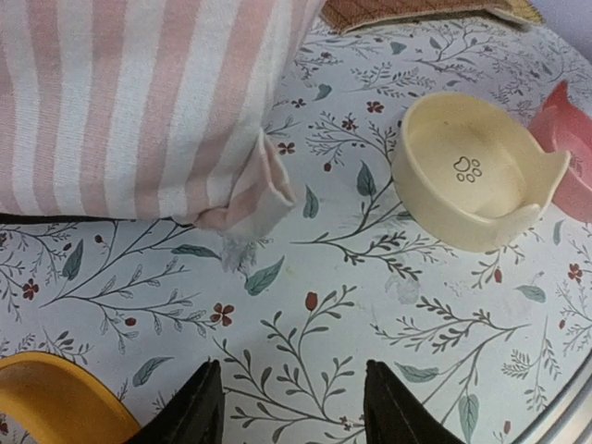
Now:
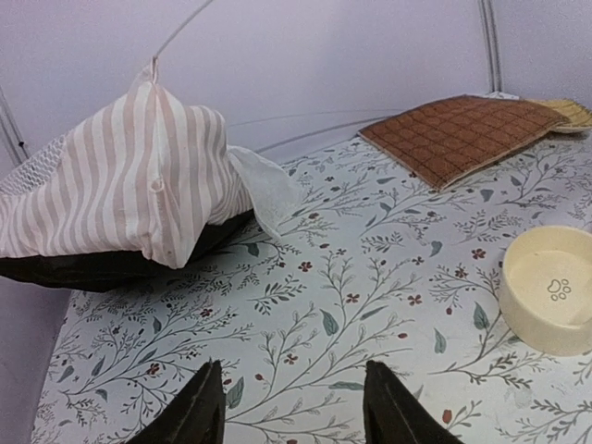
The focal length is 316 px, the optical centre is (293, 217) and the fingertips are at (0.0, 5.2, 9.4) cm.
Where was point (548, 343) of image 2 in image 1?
[447, 230]
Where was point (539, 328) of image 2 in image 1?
[438, 210]
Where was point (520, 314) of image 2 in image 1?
[416, 187]
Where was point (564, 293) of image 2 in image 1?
[473, 176]
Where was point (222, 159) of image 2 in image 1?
out of view
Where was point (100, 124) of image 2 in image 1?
out of view
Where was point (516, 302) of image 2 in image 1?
[413, 172]
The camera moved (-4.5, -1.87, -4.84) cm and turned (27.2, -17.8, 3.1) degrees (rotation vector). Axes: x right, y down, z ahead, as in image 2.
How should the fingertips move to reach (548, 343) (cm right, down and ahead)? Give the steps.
Same point in image 1: (447, 230)
Lens distortion: too large to triangulate
Depth by eye: about 17.5 cm
Right of the camera: about 19.8 cm
Down from the camera: about 9.8 cm
Offset = (right, down, depth) - fingertips = (19.8, 9.8, 17.5) - (0.0, 5.2, 9.4) = (19.8, 4.6, 8.1) cm
Between the fingers? no
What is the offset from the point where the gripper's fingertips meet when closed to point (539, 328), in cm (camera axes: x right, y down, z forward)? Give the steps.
Same point in image 1: (438, 210)
Lens distortion: too large to triangulate
Depth by eye: about 17.8 cm
Right of the camera: about 18.6 cm
Down from the camera: about 8.4 cm
Offset = (right, down, depth) - fingertips = (18.6, 8.4, 17.8) - (0.0, 5.2, 9.4) = (18.6, 3.2, 8.4) cm
Between the fingers? no
